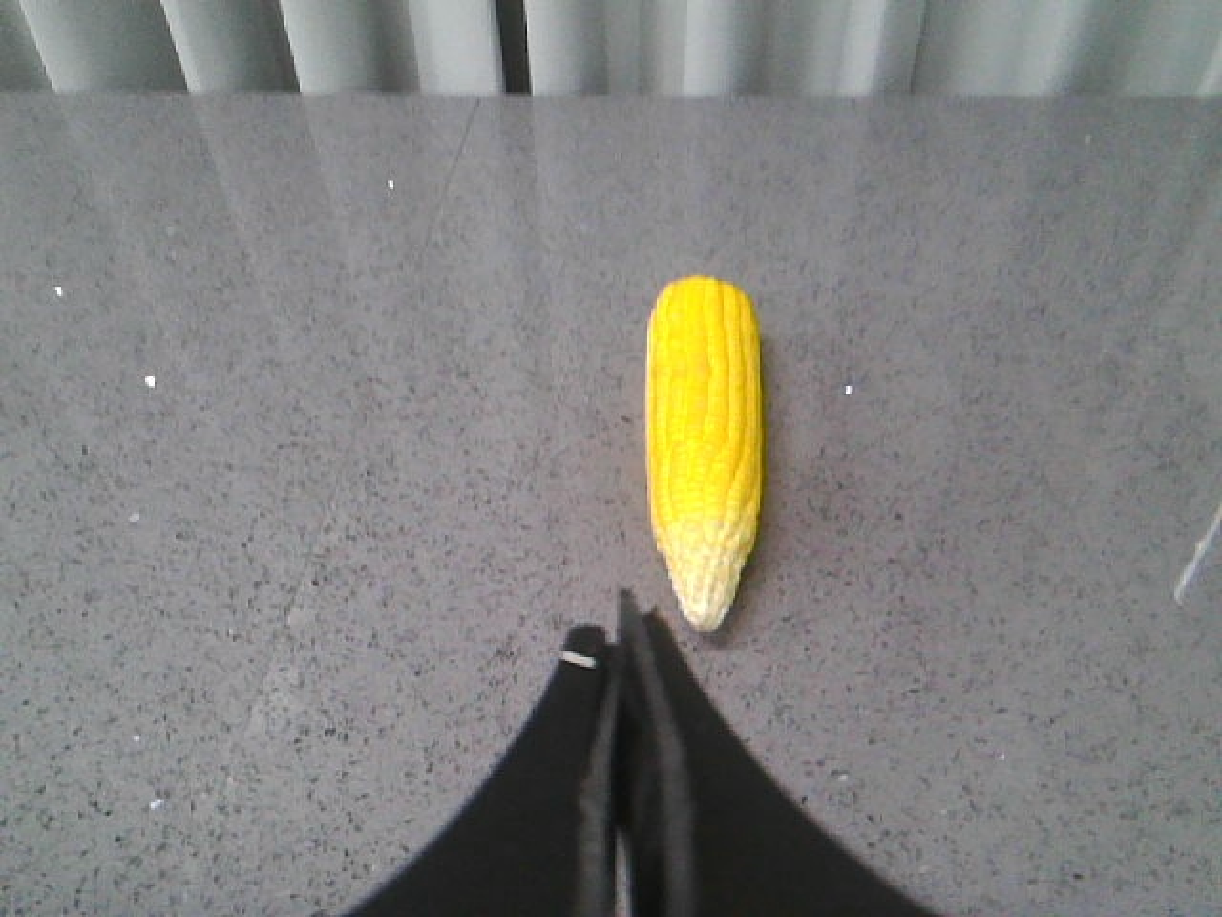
* **the corn physical width:** 0.044 m.
